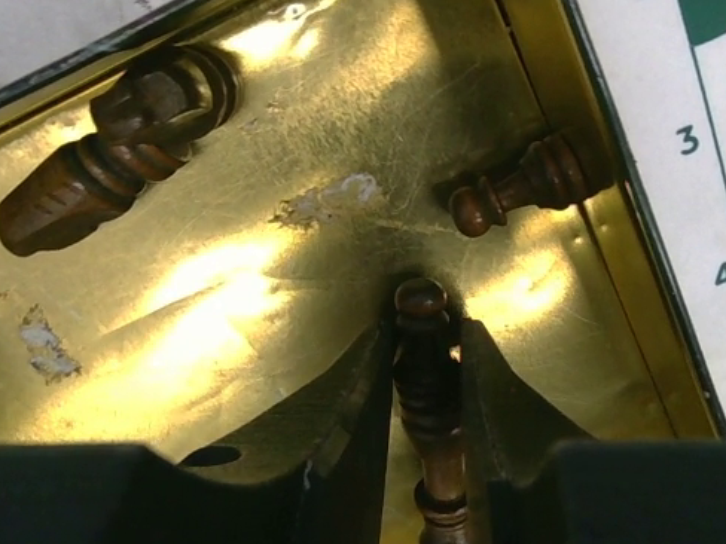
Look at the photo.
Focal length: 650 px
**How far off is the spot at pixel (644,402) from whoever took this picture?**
It's 6.3 in away.

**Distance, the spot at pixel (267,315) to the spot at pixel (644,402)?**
Best guess: 3.9 in.

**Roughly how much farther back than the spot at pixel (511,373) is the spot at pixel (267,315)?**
The spot at pixel (267,315) sits 1.9 in further back.

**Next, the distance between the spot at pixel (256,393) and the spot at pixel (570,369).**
Best guess: 3.0 in.

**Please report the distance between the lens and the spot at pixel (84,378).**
Close to 6.3 in.

